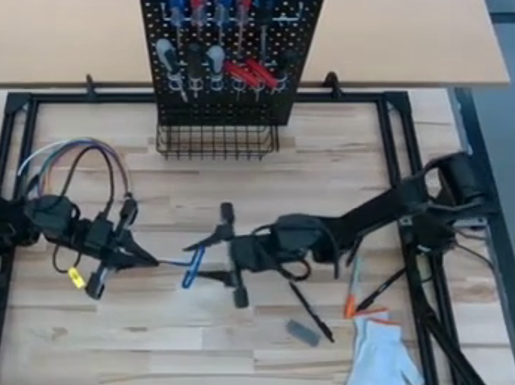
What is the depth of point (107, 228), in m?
0.784
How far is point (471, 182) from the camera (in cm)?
66.7
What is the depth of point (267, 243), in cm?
81.5
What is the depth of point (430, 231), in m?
0.882
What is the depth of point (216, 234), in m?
0.823
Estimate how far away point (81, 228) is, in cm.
83.3
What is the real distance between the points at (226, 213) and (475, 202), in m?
0.377
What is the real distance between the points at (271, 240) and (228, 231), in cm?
7.6
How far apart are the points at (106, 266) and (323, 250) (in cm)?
37.6
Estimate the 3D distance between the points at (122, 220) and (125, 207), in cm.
2.5
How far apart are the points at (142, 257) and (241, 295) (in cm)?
18.9
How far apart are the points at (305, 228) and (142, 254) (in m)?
0.286
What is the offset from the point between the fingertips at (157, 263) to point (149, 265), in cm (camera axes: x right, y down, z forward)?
-1.3, 0.2, -0.3
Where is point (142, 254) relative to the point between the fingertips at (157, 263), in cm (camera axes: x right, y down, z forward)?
-2.6, -1.6, -0.4
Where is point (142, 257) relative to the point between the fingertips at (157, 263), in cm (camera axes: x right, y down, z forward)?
-2.8, -0.8, 1.2
